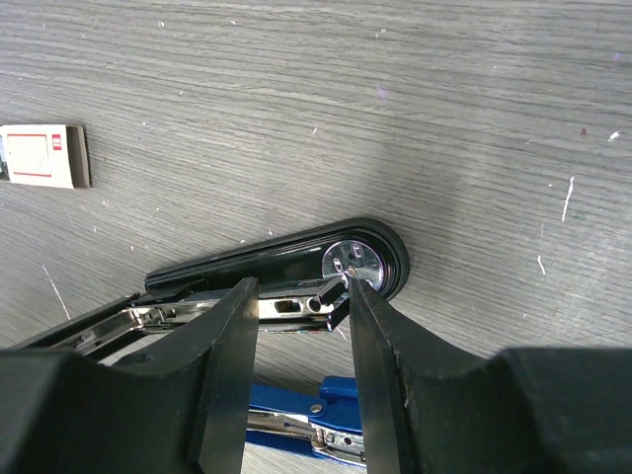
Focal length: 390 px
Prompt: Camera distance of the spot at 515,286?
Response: approximately 15.7 centimeters

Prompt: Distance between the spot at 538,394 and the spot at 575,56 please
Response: approximately 14.6 centimeters

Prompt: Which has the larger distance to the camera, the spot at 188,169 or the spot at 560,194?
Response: the spot at 188,169

